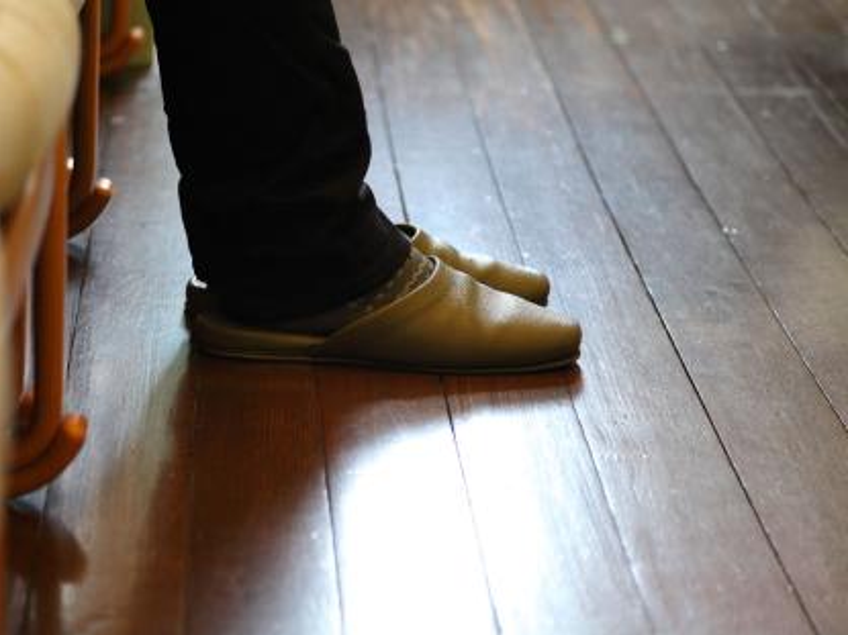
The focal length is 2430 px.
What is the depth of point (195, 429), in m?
1.686
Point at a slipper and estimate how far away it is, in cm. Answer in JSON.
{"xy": [417, 335], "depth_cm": 173.7}
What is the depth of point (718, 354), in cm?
180.8
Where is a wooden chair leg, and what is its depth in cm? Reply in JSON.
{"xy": [48, 368], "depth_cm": 152.7}
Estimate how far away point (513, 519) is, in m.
1.602
